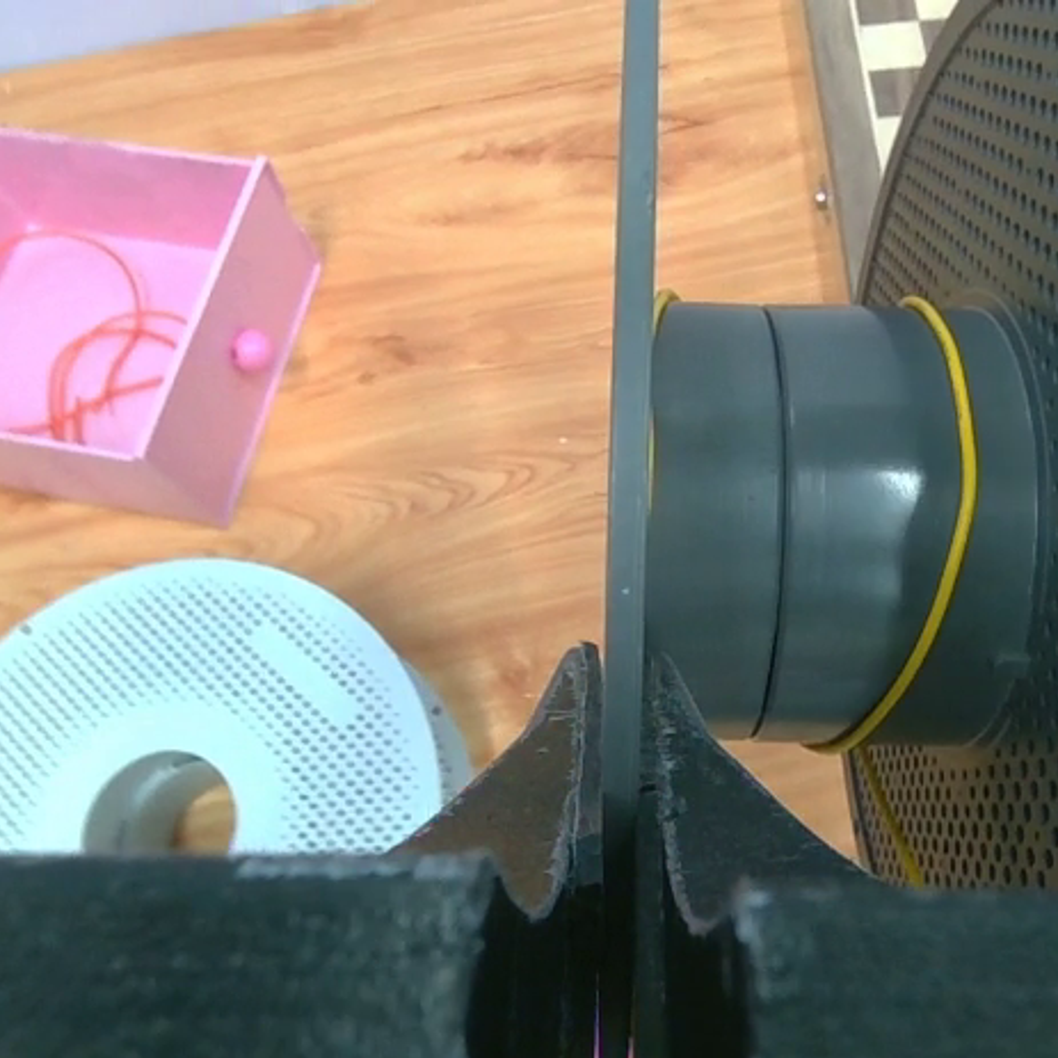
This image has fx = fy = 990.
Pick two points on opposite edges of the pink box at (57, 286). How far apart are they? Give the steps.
Physical span ≈ 16.2 cm
Endpoints: (20, 487), (85, 143)
Apparent span = sqrt((85 - 20)^2 + (487 - 143)^2) = 350 px
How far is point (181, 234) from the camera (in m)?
0.492
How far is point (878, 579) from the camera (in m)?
0.146
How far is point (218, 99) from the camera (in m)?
0.544
